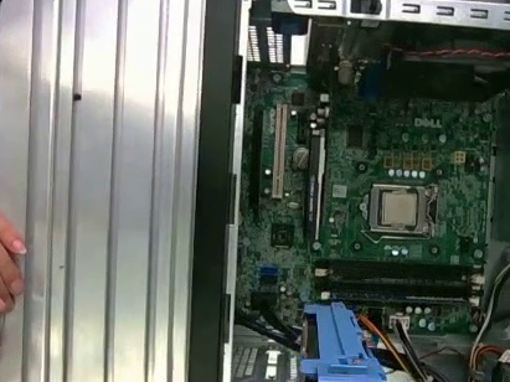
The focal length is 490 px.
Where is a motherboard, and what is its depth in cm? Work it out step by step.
Location: (364, 210)
Edges: (355, 306), (371, 98)
Apparent size = sqrt((371 - 355)^2 + (306 - 98)^2) = 209 px
True size: about 19.9 cm
Depth = focal length * true size / apparent size = 490 * 19.9 / 209 = 46.7 cm
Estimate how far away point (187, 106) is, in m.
0.481
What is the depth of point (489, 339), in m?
0.489
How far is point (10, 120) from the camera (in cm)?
47.4
